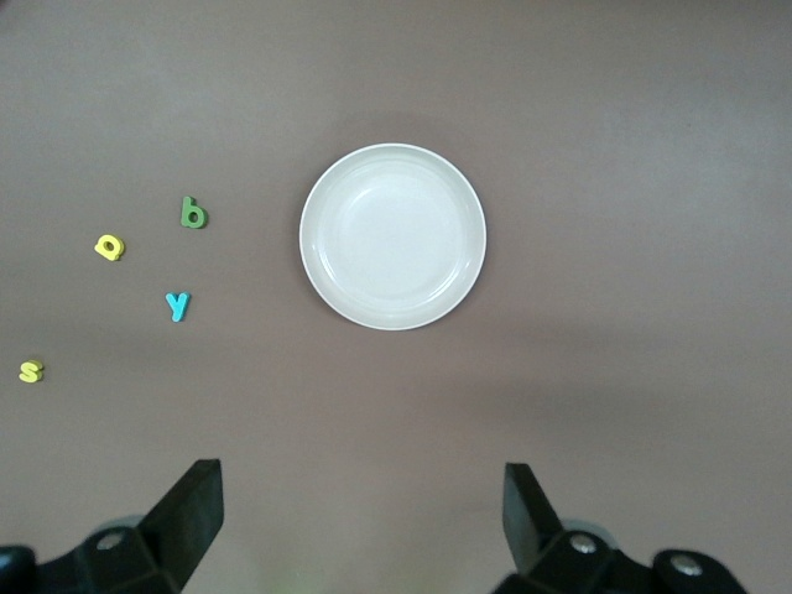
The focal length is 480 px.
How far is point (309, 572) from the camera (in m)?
0.620
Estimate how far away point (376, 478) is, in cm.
59.3
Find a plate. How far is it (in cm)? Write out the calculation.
Position in the image: (391, 223)
Endpoints: (300, 236), (485, 236)
Apparent size = 485 - 300 = 185 px
Physical size: about 19.8 cm
Distance from the camera = focal length * physical size / apparent size = 480 * 19.8 / 185 = 51.4 cm
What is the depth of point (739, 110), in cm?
51.2
